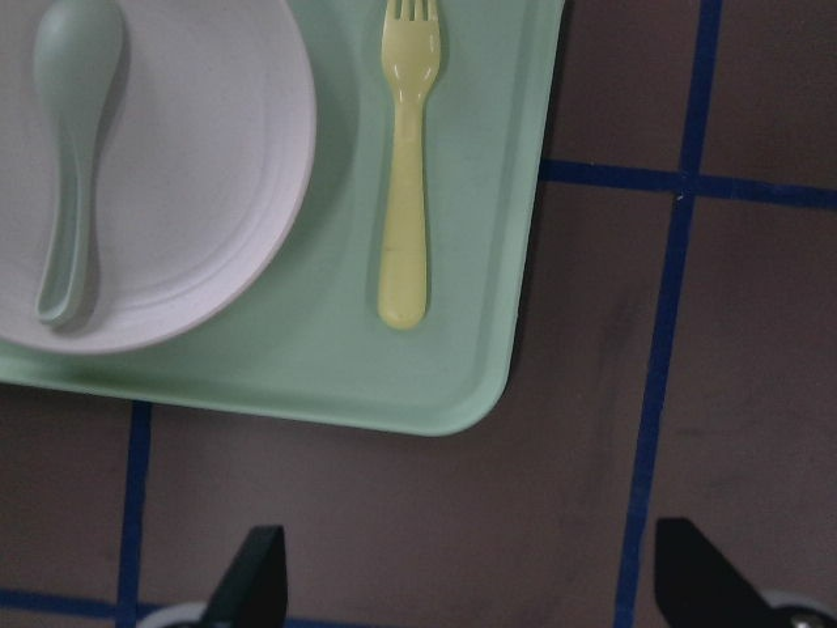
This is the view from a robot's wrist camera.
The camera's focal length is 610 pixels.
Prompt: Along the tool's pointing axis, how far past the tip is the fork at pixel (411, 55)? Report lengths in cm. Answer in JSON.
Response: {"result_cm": 12.2}

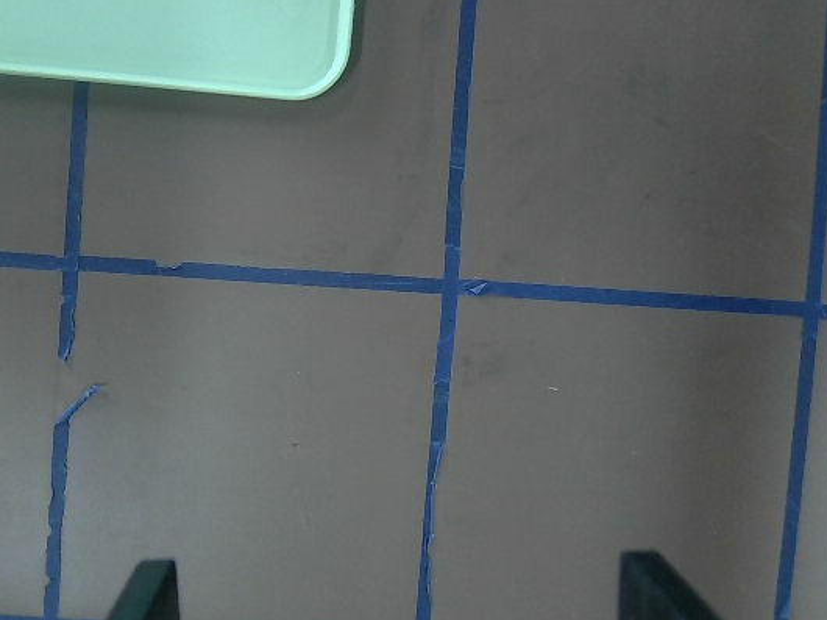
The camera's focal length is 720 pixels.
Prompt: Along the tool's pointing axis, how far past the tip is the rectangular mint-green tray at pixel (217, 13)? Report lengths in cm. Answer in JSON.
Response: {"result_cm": 31.9}

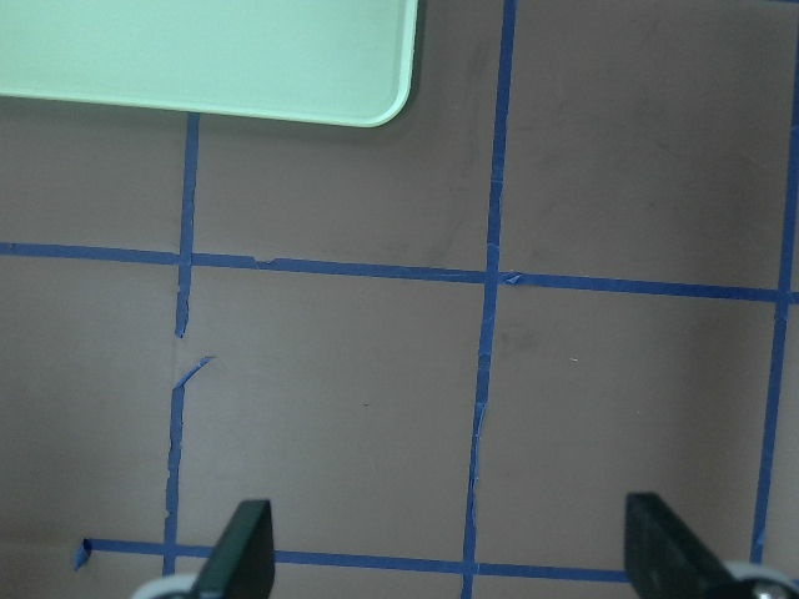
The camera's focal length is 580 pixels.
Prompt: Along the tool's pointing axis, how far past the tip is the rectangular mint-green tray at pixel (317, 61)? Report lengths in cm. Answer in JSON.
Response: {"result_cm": 31.4}

